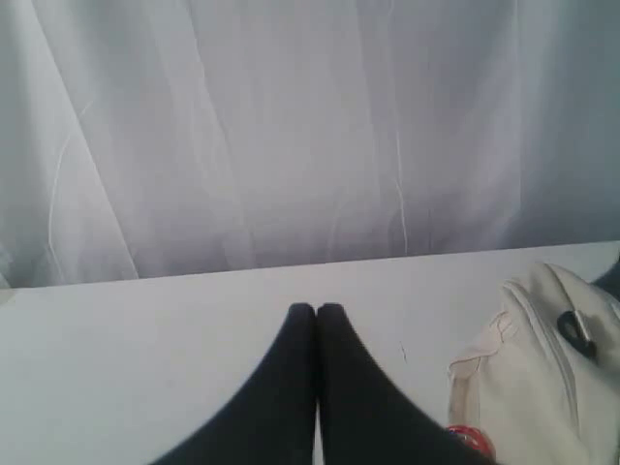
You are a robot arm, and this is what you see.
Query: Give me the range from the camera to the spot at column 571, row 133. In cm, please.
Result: 85.7 cm
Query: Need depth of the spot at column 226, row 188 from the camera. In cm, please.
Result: 92.5 cm
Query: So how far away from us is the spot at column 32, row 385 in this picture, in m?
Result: 0.694 m
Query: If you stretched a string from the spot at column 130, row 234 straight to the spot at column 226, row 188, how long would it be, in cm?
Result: 23.2 cm
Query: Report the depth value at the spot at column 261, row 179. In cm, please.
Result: 91.4 cm
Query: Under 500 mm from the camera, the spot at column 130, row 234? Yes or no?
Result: no
